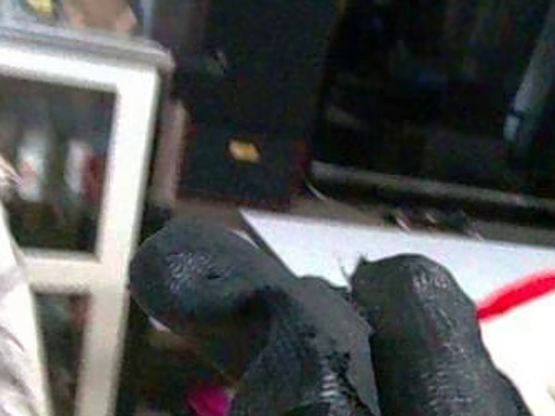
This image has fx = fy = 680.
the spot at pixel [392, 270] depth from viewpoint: 0.080 metres.
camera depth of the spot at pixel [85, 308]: 0.797 metres.
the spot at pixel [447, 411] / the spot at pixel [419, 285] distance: 0.017 metres.
